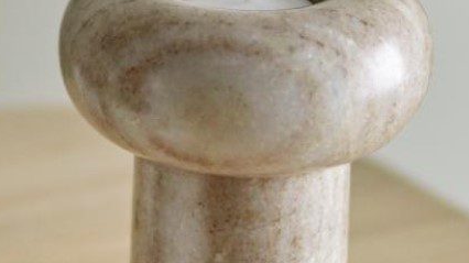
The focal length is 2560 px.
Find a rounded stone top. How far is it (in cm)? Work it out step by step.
Location: (244, 56)
Opposite edges: (60, 46), (429, 63)
Span in pixels = √((429 − 60)² + (63 − 46)²) = 369 px
True span ≈ 10.8 cm
Depth = focal length × true span ÷ span in pixels = 2560 × 10.8 ÷ 369 = 74.9 cm
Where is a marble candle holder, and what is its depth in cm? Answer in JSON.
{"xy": [241, 152], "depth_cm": 74.0}
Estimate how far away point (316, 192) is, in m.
0.781
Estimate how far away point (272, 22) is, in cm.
74.4
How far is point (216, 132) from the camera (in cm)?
73.8
